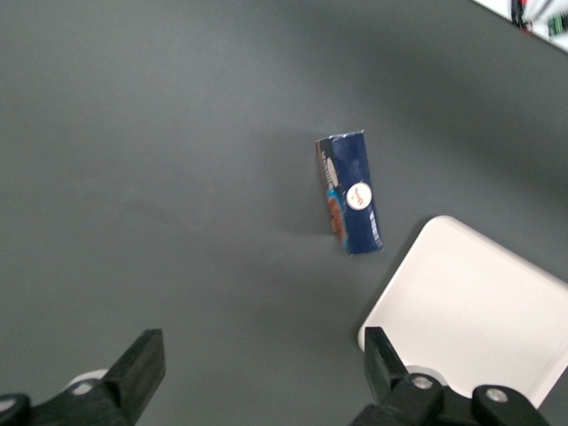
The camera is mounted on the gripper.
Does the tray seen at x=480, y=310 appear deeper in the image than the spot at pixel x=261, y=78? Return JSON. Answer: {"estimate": true}
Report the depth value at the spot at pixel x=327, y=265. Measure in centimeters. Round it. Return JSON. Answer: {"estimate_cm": 55}
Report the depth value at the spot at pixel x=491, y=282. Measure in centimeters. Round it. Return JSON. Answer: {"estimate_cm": 54}
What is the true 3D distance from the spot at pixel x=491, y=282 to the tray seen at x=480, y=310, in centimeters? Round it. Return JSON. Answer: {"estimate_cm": 5}
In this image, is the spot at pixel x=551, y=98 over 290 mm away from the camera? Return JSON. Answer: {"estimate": true}
